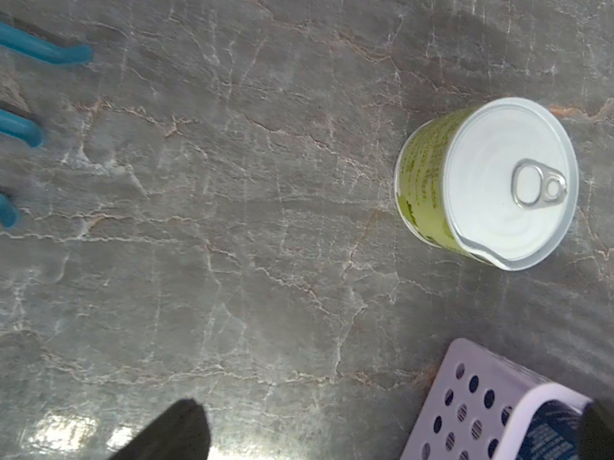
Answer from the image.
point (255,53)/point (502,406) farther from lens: Point (255,53).
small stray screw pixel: Not visible.
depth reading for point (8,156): 19.6 centimeters.
